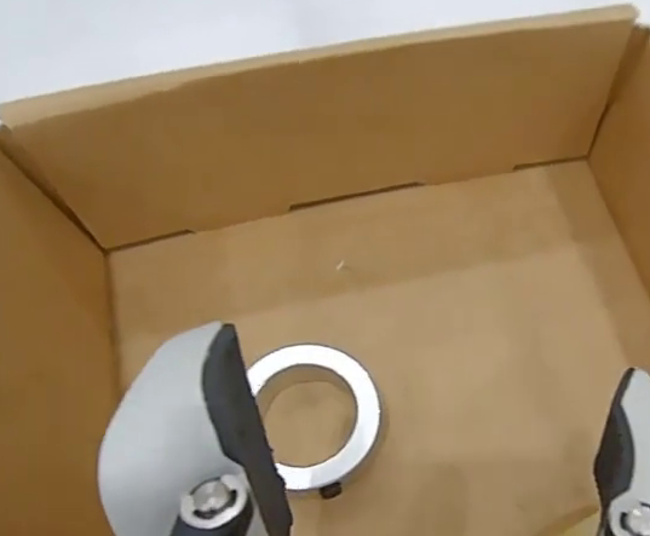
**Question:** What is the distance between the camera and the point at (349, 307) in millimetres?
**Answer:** 223 mm.

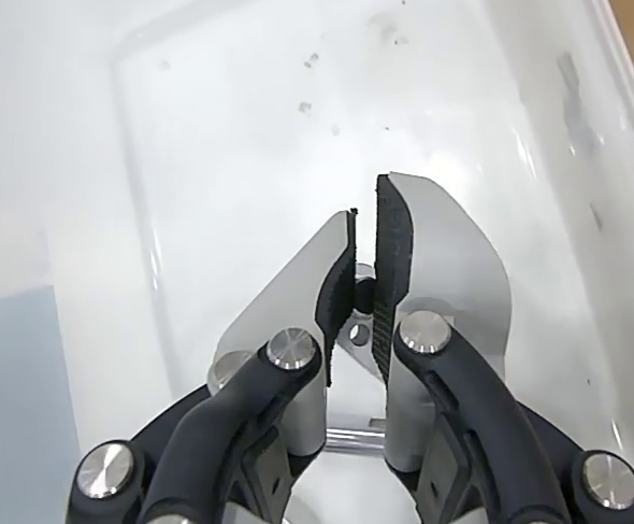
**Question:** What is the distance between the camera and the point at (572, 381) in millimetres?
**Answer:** 187 mm.

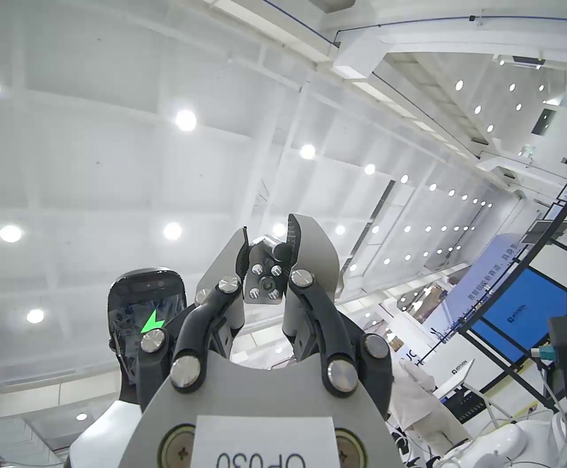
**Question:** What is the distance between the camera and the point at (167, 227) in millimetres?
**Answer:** 2552 mm.

